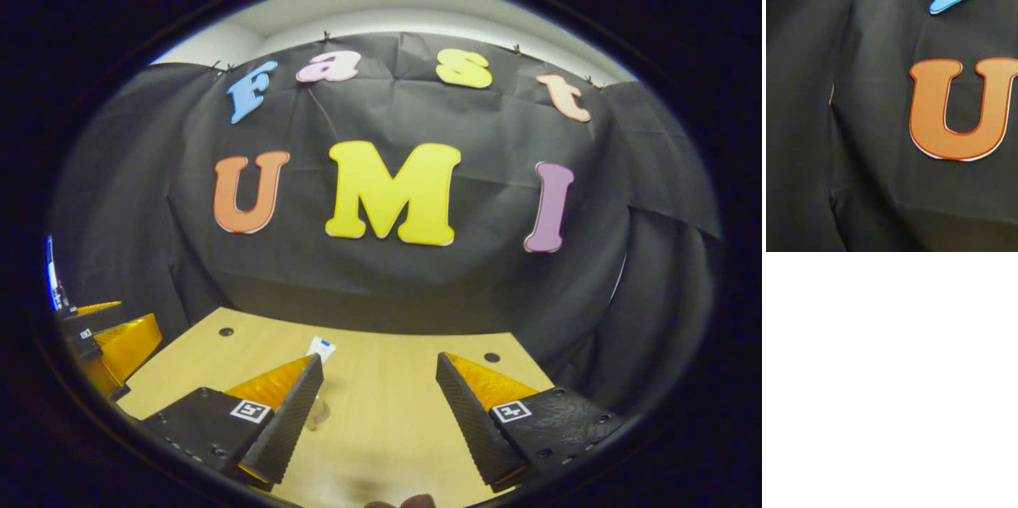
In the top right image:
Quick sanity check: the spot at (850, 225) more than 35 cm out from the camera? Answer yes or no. Yes.
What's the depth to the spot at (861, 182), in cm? Approximately 81.8 cm.
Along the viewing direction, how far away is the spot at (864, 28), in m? The depth is 0.829 m.
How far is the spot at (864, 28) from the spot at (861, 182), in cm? About 50.6 cm, straight-line.
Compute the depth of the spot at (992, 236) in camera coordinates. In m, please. Estimated at 0.582 m.
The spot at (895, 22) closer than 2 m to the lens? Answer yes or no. Yes.
